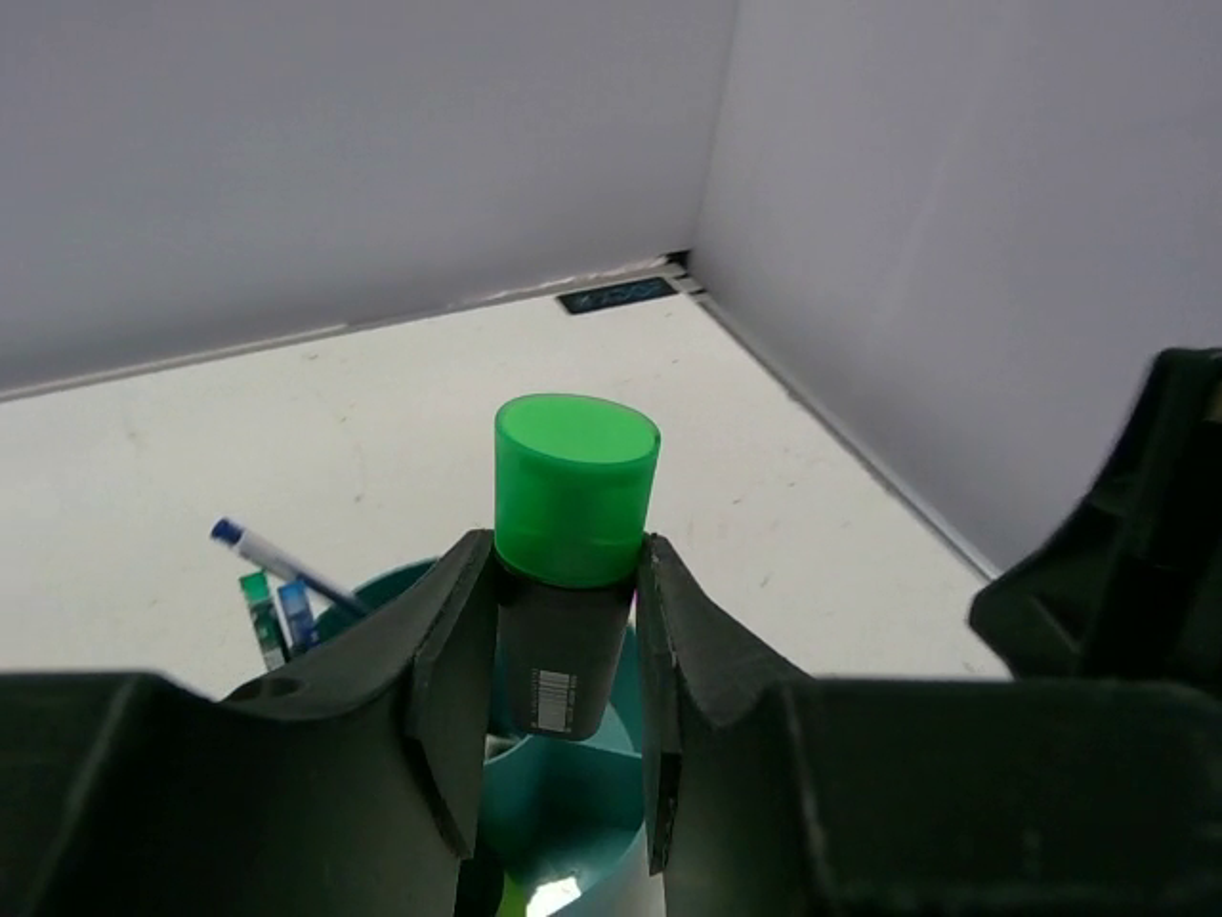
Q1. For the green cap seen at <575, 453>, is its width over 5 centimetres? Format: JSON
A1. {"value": false}

